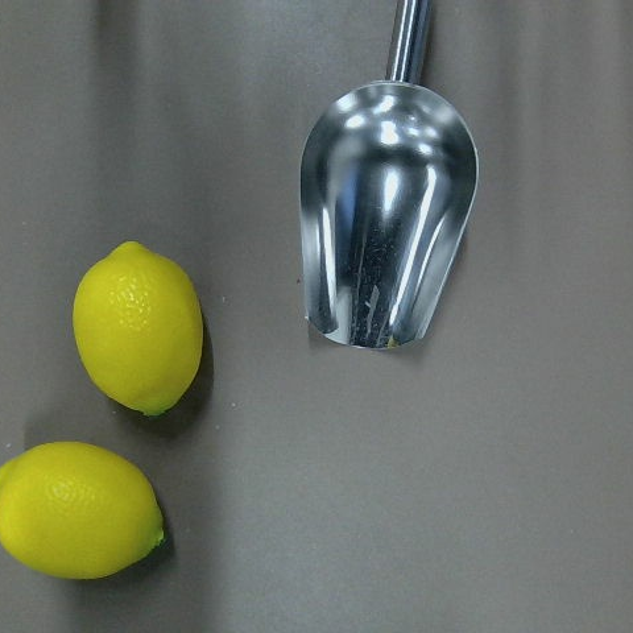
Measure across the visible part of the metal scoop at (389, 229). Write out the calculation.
Real span ≈ 15.9 cm
Edge pixels: (389, 65), (389, 347)
Span in the image = 347 − 65 = 282 px
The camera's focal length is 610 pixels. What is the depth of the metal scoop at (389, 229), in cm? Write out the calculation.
Distance = focal length × real span ÷ span in the image = 610 × 15.9 ÷ 282 = 34.4 cm
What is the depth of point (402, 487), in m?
0.375
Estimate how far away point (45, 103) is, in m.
0.367
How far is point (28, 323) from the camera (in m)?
0.366
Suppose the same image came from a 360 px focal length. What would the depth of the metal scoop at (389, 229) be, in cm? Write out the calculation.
Distance = focal length × real span ÷ span in the image = 360 × 15.9 ÷ 282 = 20.3 cm
